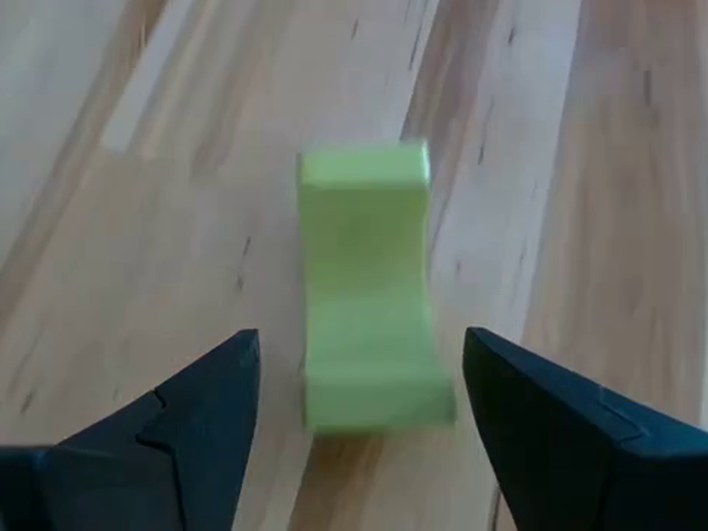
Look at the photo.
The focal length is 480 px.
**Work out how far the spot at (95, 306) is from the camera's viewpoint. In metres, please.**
Roughly 0.123 metres from the viewpoint.

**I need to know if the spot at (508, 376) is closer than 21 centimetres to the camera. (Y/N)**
Y

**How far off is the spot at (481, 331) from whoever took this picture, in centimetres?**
Roughly 10.5 centimetres.

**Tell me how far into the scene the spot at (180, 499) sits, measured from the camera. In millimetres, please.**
Somewhere near 61 millimetres.

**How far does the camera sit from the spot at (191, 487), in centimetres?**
That's 6.5 centimetres.

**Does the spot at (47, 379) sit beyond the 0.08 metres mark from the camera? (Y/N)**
Y

